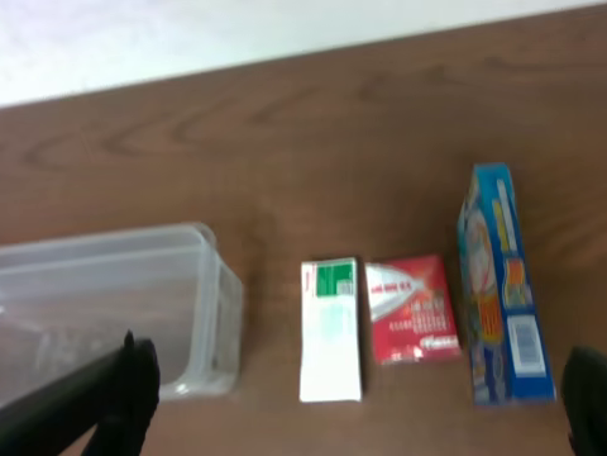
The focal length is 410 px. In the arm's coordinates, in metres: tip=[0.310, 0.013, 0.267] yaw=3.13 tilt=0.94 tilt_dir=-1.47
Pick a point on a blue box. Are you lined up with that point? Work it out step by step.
Blue box: at (510, 365)
Spot straight below the gripper: (409, 431)
Error right in the image ≈ 0.068 m
Error up in the image ≈ 0.033 m
Image right, in the arm's axes = (cos(yaw), sin(yaw)) = (cos(3.13), sin(3.13)) = (-1.000, 0.012)
Image up, in the arm's axes = (-sin(yaw), cos(yaw)) = (-0.012, -1.000)
Move = error right × image right + error up × image up = 0.068 × (-1.000, 0.012) + 0.033 × (-0.012, -1.000) = (-0.068, -0.032) m
Target = tip + move = (0.310, 0.013) + (-0.068, -0.032) = (0.242, -0.019) m
Distance to move = √((-0.068)² + (-0.032)²) = 0.075 m
Lined up (within 0.02 m)? 0.075 ≥ 0.02, so no
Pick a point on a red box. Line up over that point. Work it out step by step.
Red box: at (415, 336)
Spot straight below the gripper: (409, 431)
Error right in the image ≈ 0.010 m
Error up in the image ≈ 0.068 m
Image right, in the arm's axes = (cos(yaw), sin(yaw)) = (cos(3.13), sin(3.13)) = (-1.000, 0.012)
Image up, in the arm's axes = (-sin(yaw), cos(yaw)) = (-0.012, -1.000)
Move = error right × image right + error up × image up = 0.010 × (-1.000, 0.012) + 0.068 × (-0.012, -1.000) = (-0.011, -0.068) m
Target = tip + move = (0.310, 0.013) + (-0.011, -0.068) = (0.299, -0.055) m
Distance to move = √((-0.011)² + (-0.068)²) = 0.069 m
Lined up before the move (within 0.02 m)? 0.069 ≥ 0.02, so no
